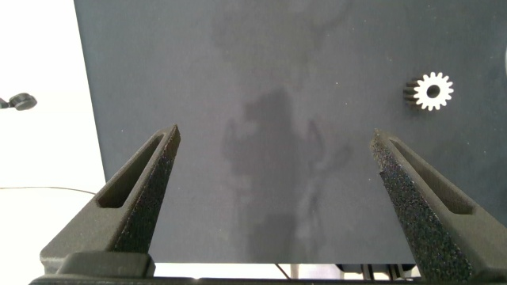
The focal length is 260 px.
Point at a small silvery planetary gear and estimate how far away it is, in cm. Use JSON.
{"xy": [428, 90], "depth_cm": 29.3}
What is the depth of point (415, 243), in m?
0.089
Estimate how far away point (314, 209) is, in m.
0.350
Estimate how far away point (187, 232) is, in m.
0.373
